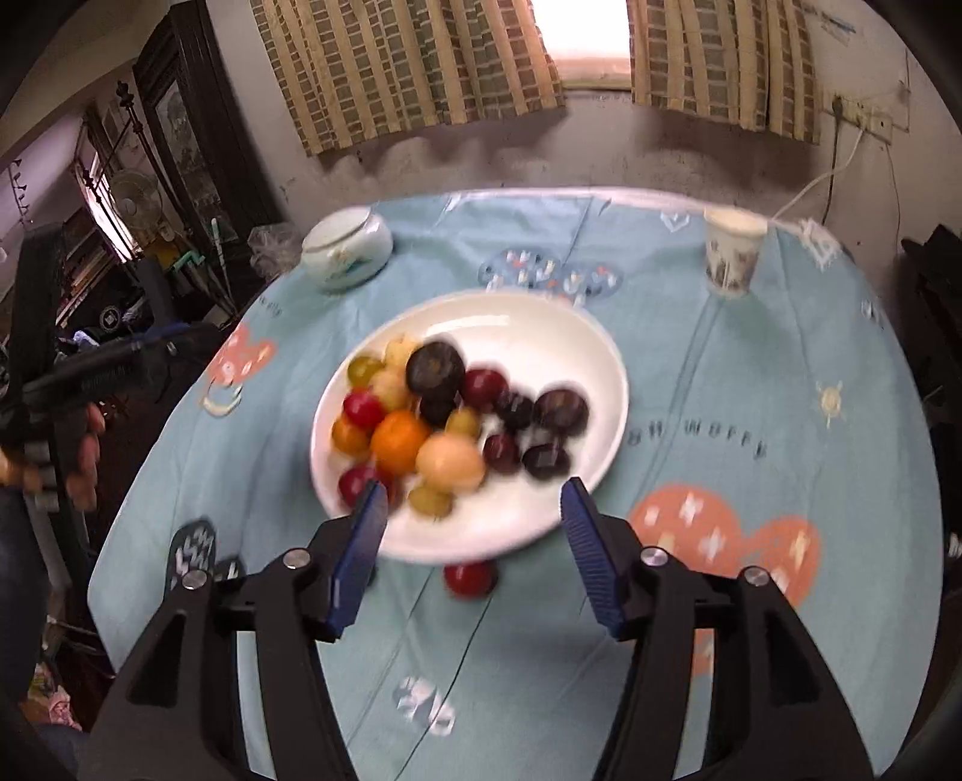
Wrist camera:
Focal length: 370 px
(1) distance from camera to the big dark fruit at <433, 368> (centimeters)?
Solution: Estimated at 26.2 centimeters.
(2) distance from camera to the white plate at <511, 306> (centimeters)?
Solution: Estimated at 33.9 centimeters.
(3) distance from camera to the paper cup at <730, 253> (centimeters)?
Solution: Estimated at 28.1 centimeters.
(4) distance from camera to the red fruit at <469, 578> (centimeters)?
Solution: Estimated at 20.1 centimeters.
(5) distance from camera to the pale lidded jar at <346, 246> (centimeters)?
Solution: Estimated at 43.5 centimeters.
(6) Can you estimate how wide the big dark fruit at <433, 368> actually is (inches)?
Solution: Probably around 1.7 inches.
